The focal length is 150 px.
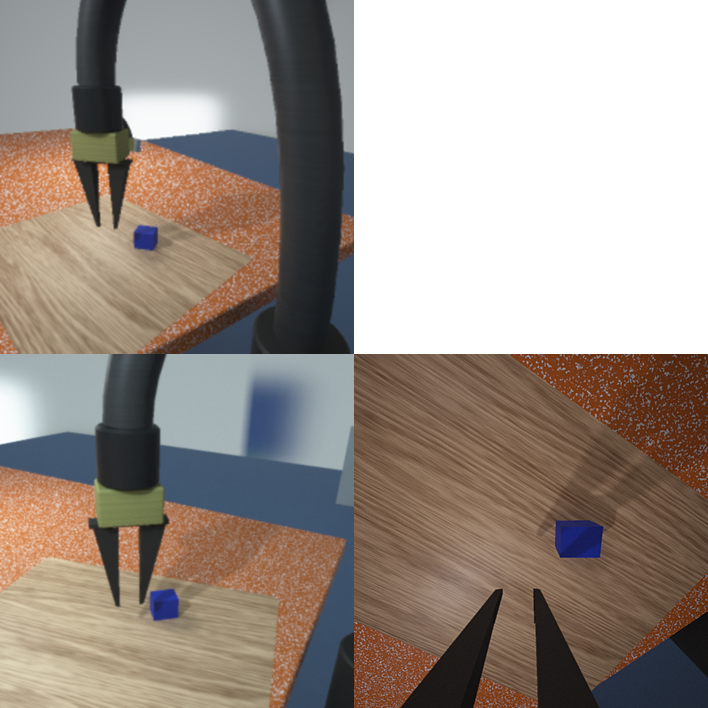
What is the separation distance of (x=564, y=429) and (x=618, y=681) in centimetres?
193.1

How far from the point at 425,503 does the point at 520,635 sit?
0.18 meters

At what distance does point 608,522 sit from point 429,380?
196mm

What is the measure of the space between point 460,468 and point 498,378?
0.253 feet

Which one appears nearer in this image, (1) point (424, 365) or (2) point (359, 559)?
(1) point (424, 365)

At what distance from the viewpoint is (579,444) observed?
13.0 cm

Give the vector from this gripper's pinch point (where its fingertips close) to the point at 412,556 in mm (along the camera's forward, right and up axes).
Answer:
(42, -115, 19)

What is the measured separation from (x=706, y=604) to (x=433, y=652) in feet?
1.07

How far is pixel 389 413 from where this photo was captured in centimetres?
12.6

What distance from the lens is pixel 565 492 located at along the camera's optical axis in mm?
140

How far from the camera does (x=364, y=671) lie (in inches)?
7.71

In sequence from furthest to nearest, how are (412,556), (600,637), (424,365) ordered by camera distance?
(600,637)
(412,556)
(424,365)

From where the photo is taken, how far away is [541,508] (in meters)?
0.14

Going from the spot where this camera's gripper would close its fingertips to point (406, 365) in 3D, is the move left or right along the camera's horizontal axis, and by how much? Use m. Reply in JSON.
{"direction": "left", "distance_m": 0.088}

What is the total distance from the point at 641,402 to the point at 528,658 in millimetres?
289

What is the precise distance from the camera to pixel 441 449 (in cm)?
13.2

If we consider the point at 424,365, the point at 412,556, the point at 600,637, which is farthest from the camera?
the point at 600,637

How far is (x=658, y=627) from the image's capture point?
175mm

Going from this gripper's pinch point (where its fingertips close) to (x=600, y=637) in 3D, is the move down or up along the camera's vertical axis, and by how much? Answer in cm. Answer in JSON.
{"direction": "down", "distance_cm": 8.3}

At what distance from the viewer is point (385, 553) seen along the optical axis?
156 mm

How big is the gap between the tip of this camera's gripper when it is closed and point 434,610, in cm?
12.5

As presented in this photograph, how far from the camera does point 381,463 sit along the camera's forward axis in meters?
0.14

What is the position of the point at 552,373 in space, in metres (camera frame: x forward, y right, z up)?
(0.118, 0.017, 0.125)

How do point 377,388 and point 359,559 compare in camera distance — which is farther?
point 359,559

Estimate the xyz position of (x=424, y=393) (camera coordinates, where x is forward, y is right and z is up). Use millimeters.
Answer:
(122, -87, 113)

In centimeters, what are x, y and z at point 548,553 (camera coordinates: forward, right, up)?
(15.4, 1.9, -2.4)
